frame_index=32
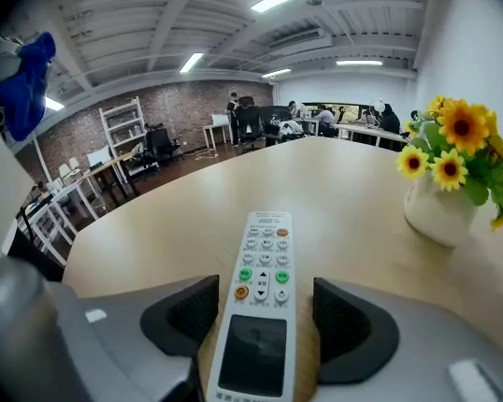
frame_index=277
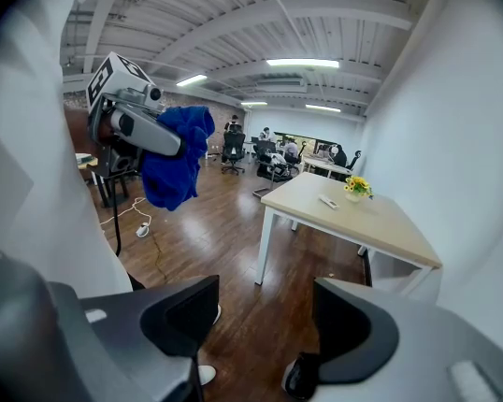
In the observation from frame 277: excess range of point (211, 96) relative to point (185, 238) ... 329.3cm.
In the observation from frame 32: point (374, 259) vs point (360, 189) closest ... Point (374, 259).
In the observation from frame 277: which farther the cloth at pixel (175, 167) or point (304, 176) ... Point (304, 176).
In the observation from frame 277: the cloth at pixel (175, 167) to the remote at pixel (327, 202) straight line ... 74.0cm.
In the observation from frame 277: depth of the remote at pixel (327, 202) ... 69.1cm.
